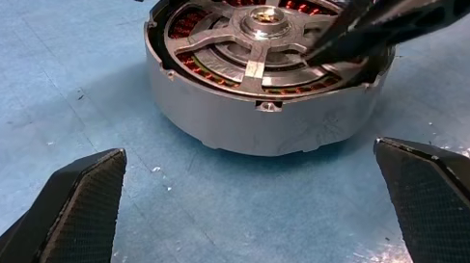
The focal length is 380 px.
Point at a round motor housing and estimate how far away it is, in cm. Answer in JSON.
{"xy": [236, 80], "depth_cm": 12.3}
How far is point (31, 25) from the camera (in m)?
0.20
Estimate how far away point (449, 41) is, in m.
0.20
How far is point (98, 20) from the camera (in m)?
0.21
